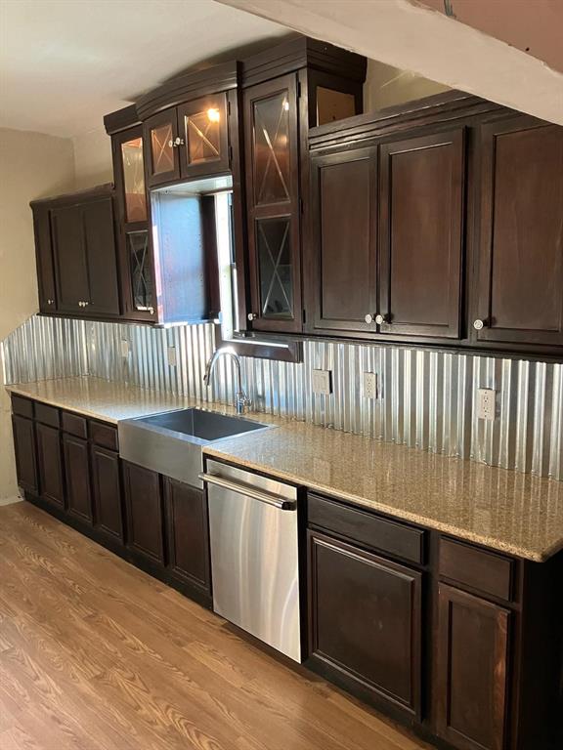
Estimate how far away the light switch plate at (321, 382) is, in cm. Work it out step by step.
Edges: (322, 369), (322, 395)
Real span ≈ 12.3 cm
Span in the image = 395 - 369 = 26 px
Focal length ≈ 630 px
Depth = focal length * real span / span in the image = 630 * 12.3 / 26 = 298.0 cm
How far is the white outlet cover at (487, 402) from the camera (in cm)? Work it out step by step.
Edges: (486, 388), (486, 420)
Real span ≈ 12.4 cm
Span in the image = 420 - 388 = 32 px
Depth = focal length * real span / span in the image = 630 * 12.4 / 32 = 244.1 cm
